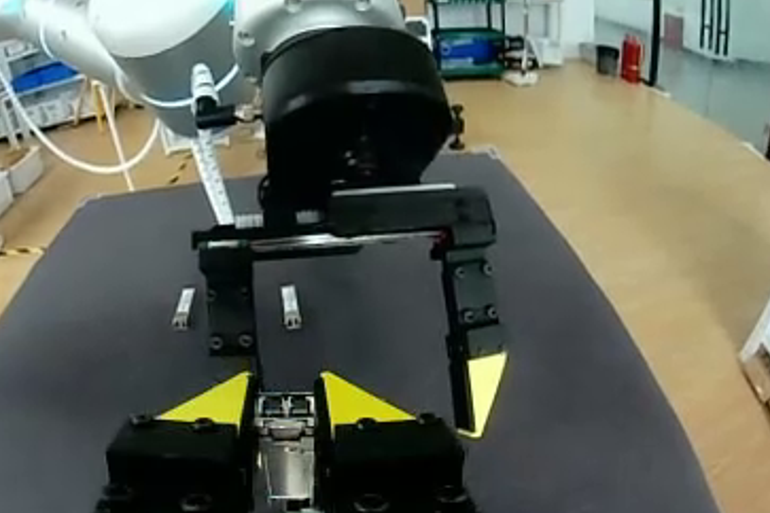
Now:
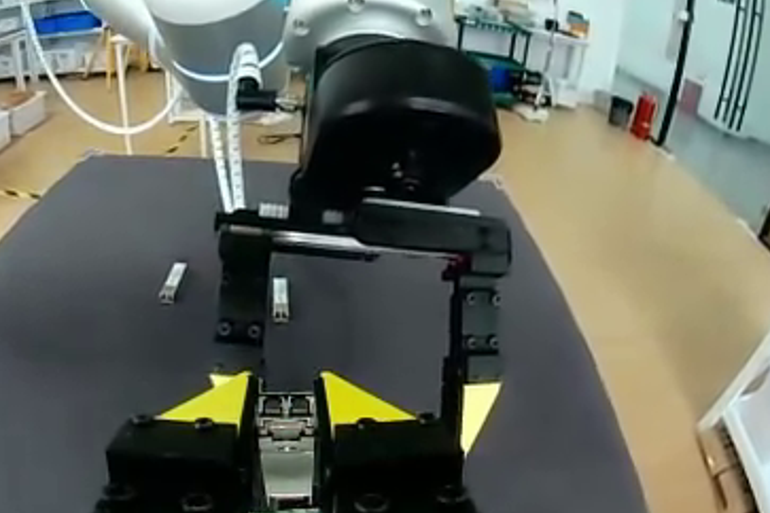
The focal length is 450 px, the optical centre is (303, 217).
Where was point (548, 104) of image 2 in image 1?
[535, 66]
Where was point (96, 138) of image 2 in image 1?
[96, 182]
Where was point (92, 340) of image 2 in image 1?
[112, 377]
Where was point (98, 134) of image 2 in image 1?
[96, 178]
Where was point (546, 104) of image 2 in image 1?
[533, 67]
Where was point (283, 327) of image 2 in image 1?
[296, 333]
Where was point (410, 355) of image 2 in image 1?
[425, 339]
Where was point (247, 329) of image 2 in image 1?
[238, 340]
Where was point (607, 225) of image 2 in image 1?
[614, 175]
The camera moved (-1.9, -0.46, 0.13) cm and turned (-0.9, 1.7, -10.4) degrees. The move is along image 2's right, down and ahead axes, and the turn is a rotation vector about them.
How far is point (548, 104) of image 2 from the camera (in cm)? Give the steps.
Same point in image 1: (535, 66)
Lens distortion: too large to triangulate
Depth: about 357.4 cm
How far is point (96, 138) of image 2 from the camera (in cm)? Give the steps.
Same point in image 1: (96, 182)
Lens distortion: too large to triangulate
Depth: about 274.8 cm
